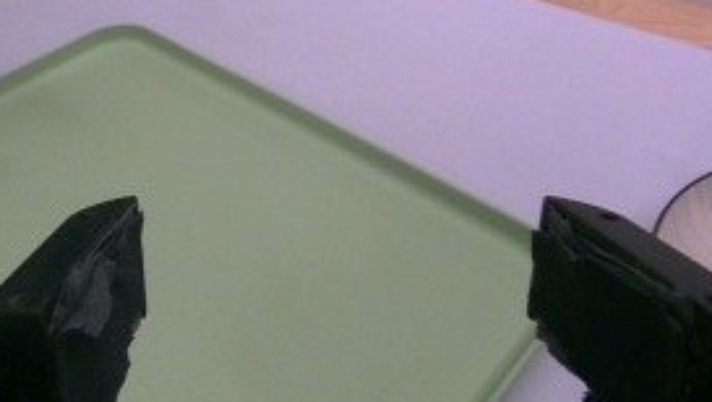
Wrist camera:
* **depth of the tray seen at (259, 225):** 0.297 meters.
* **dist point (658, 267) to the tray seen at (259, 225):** 0.237 meters.
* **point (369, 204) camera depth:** 0.306 meters.
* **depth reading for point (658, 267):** 0.078 meters.
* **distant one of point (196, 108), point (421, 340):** Point (196, 108).
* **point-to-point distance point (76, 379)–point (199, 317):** 0.198 meters.
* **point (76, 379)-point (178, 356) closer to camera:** Point (76, 379).
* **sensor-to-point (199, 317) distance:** 0.259 meters.
